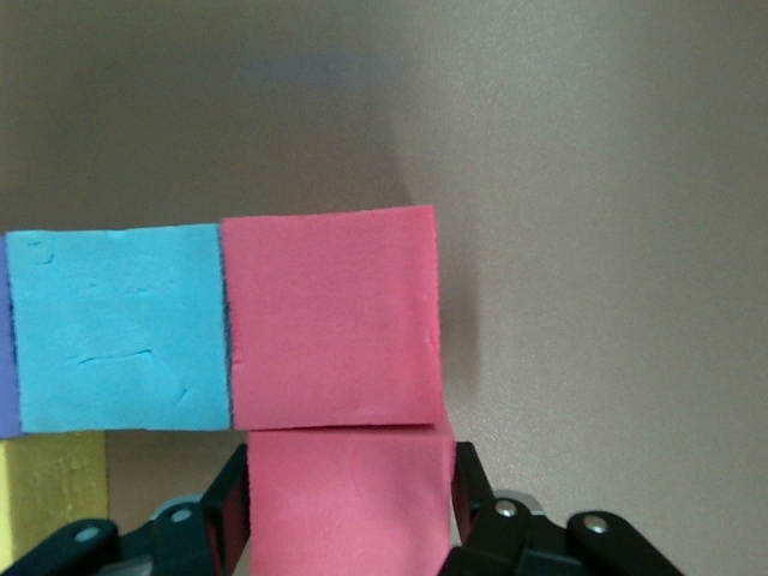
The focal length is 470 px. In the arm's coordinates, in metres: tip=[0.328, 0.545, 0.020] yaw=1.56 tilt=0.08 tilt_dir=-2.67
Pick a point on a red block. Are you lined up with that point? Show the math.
Red block: at (348, 503)
Where the gripper would land: (356, 458)
Error right in the image ≈ 0.000 m
Error up in the image ≈ 0.000 m
Image right, in the arm's axes = (cos(yaw), sin(yaw)) = (cos(1.56), sin(1.56)) = (0.011, 1.000)
Image up, in the arm's axes = (-sin(yaw), cos(yaw)) = (-1.000, 0.011)
Move = error right × image right + error up × image up = 0.000 × (0.011, 1.000) + 0.000 × (-1.000, 0.011) = (0.000, 0.000) m
Goal = tip + move = (0.328, 0.545) + (0.000, 0.000) = (0.328, 0.545) m
Distance to move = √(0.000² + 0.000²) = 0.000 m
Lined up (within 0.02 m)? 0.000 < 0.02, so yes
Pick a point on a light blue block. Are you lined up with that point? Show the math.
Light blue block: at (121, 324)
Where the gripper would land: (356, 458)
Error right in the image ≈ -0.062 m
Error up in the image ≈ 0.052 m
Image right, in the arm's axes = (cos(yaw), sin(yaw)) = (cos(1.56), sin(1.56)) = (0.011, 1.000)
Image up, in the arm's axes = (-sin(yaw), cos(yaw)) = (-1.000, 0.011)
Move = error right × image right + error up × image up = -0.062 × (0.011, 1.000) + 0.052 × (-1.000, 0.011) = (-0.053, -0.061) m
Goal = tip + move = (0.328, 0.545) + (-0.053, -0.061) = (0.275, 0.484) m
Distance to move = √((-0.053)² + (-0.061)²) = 0.081 m
Lined up (within 0.02 m)? 0.081 ≥ 0.02, so no
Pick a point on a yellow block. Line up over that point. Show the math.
Yellow block: at (48, 492)
Where the gripper would land: (356, 458)
Error right in the image ≈ -0.102 m
Error up in the image ≈ -0.007 m
Image right, in the arm's axes = (cos(yaw), sin(yaw)) = (cos(1.56), sin(1.56)) = (0.011, 1.000)
Image up, in the arm's axes = (-sin(yaw), cos(yaw)) = (-1.000, 0.011)
Move = error right × image right + error up × image up = -0.102 × (0.011, 1.000) + (-0.007) × (-1.000, 0.011) = (0.006, -0.102) m
Goal = tip + move = (0.328, 0.545) + (0.006, -0.102) = (0.334, 0.443) m
Distance to move = √(0.006² + (-0.102)²) = 0.102 m
Lined up before moving (within 0.02 m)? 0.102 ≥ 0.02, so no
